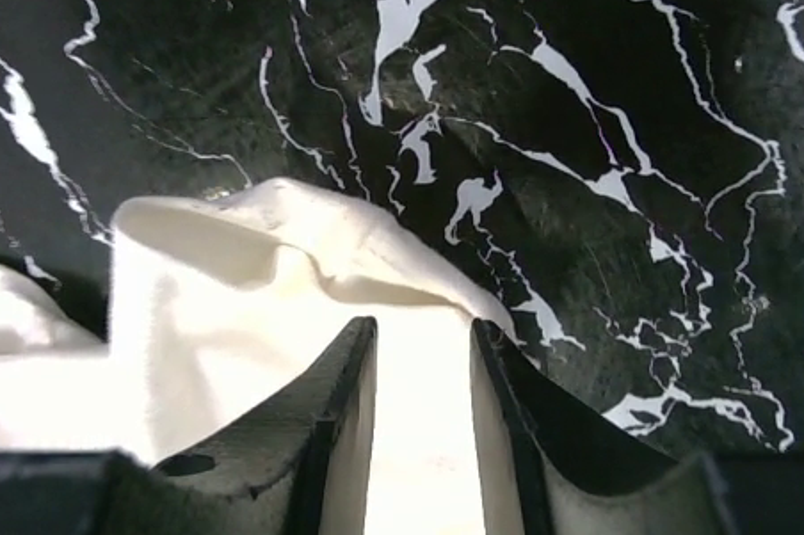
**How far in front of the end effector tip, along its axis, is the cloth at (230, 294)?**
The cloth at (230, 294) is 3.0 cm ahead.

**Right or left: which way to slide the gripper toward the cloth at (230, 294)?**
Going by the photo, left.

